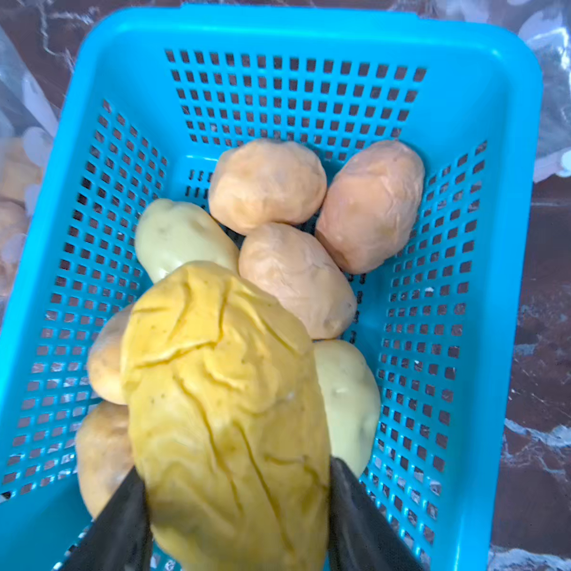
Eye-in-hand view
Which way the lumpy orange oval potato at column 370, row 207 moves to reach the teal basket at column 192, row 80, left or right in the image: left.
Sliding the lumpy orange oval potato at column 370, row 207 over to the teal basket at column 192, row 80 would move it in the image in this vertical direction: up.
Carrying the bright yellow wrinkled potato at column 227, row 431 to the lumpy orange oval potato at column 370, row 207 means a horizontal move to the right in the frame.
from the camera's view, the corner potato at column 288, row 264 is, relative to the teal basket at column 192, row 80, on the right.
